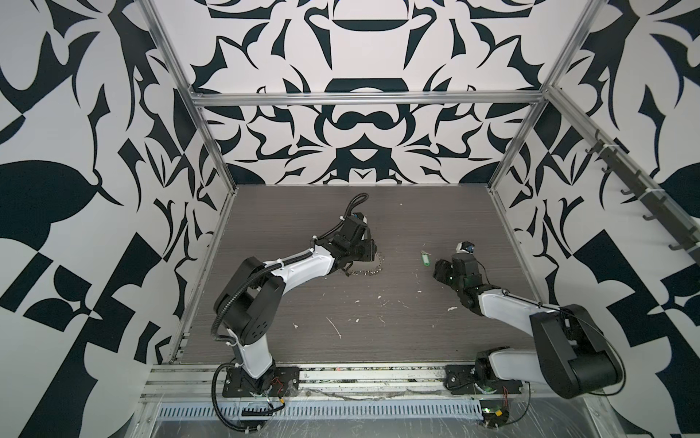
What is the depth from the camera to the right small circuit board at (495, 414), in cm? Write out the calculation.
Edges: (481, 414), (509, 414)
Real size ≈ 7.0 cm
Size in the image = 509 - 481 = 28 px
Focal length ≈ 280 px
Distance = focal length * real size / size in the image = 280 * 7.0 / 28 = 70.0 cm
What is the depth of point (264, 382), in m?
0.66
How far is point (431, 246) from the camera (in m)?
1.05
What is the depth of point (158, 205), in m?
0.82
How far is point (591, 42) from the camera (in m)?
0.81
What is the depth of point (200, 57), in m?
0.87
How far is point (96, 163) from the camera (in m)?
0.61
